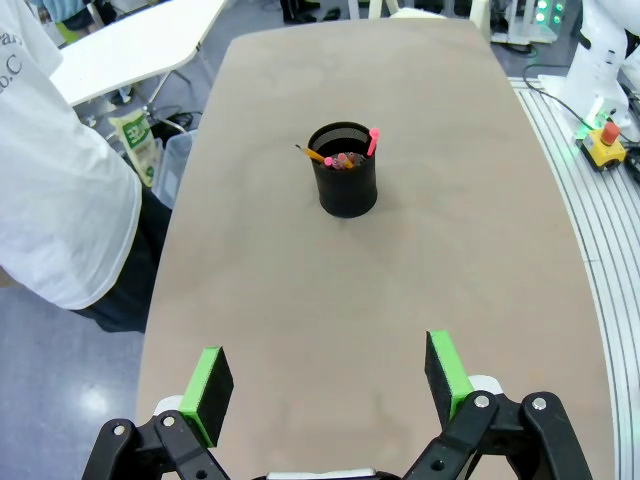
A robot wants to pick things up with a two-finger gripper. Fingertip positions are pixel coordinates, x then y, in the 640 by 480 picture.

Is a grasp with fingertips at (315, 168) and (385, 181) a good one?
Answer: No

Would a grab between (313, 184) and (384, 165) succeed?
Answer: Yes

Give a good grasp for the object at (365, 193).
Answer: [[310, 178], [382, 165]]

